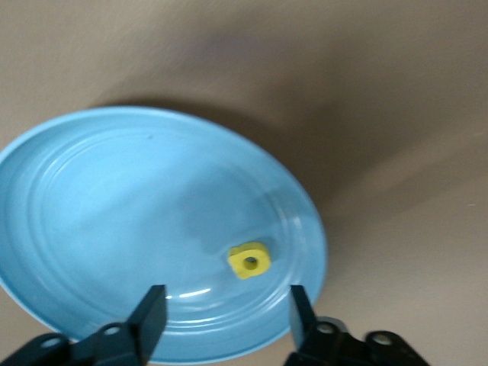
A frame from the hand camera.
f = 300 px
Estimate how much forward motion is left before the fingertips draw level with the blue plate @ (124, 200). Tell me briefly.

1.5 cm.

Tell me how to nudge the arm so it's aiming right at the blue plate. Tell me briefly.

Shift it 6.2 cm left and 5.3 cm up.

